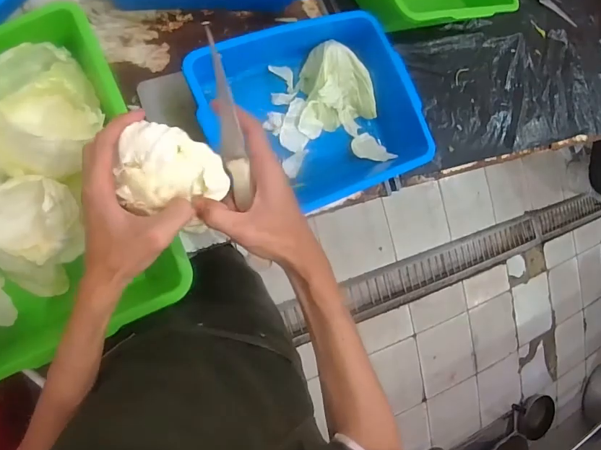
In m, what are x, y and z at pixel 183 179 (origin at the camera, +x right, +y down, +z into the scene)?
(-0.095, -0.039, 0.360)

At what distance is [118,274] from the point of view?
0.338 meters

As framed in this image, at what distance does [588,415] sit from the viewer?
6.614 ft

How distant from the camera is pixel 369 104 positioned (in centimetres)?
66.5

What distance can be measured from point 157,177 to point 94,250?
0.080m

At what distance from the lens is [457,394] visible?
5.980ft

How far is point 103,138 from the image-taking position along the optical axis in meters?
0.340

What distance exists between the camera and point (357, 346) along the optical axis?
1.379 ft

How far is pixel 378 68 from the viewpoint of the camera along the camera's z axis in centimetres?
64.2

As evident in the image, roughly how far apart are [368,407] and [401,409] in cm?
144.4

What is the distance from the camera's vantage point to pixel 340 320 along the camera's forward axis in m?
0.416

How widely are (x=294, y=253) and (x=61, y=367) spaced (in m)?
0.233

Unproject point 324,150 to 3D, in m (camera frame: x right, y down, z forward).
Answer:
(0.038, -0.110, 0.656)

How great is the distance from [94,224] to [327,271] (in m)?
0.212

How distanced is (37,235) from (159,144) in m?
0.238

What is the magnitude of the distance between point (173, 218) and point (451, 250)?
67.79 inches

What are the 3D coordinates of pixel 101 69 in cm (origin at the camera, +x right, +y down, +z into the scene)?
(-21.1, -18.5, 44.6)

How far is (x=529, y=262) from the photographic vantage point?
6.627 ft
